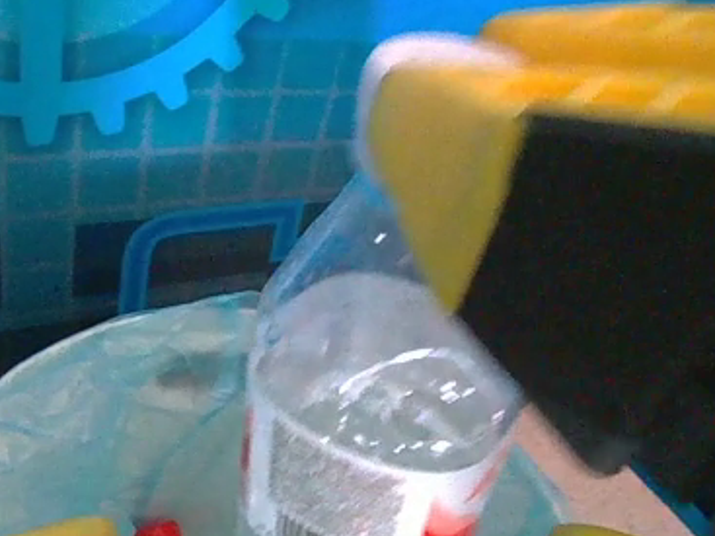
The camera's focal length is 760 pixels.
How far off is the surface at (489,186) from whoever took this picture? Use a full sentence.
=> Measured from the camera, the surface at (489,186) is 105 millimeters away.
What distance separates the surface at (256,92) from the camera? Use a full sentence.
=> The z-distance from the camera to the surface at (256,92) is 427 millimeters.
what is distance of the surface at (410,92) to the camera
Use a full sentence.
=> From where the picture was taken, the surface at (410,92) is about 119 millimeters away.
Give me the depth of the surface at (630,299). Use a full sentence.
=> The camera depth at the surface at (630,299) is 97 millimeters.
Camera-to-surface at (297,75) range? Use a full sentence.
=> The surface at (297,75) has a depth from the camera of 435 millimeters.
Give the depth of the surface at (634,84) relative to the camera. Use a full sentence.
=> Along the camera's viewing axis, the surface at (634,84) is 105 millimeters out.
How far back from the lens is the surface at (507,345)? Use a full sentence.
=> The surface at (507,345) sits 113 millimeters from the camera.
